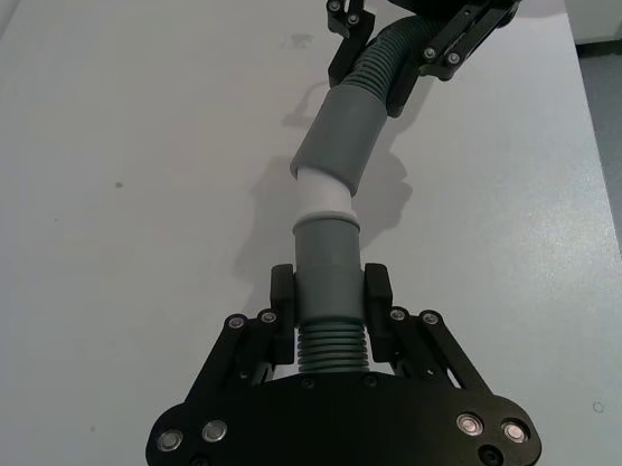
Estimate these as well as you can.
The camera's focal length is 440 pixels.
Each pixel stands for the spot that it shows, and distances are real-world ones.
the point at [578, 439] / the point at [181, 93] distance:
33.6 cm.
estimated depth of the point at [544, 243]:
26.5 cm.
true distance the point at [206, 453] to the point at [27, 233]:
25.4 cm.
